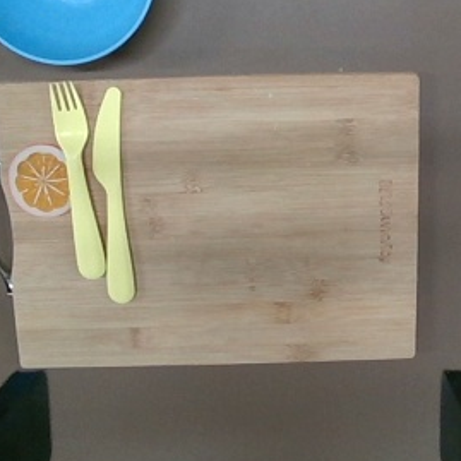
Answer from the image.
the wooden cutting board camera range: 53.0 cm
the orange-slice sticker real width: 4.7 cm
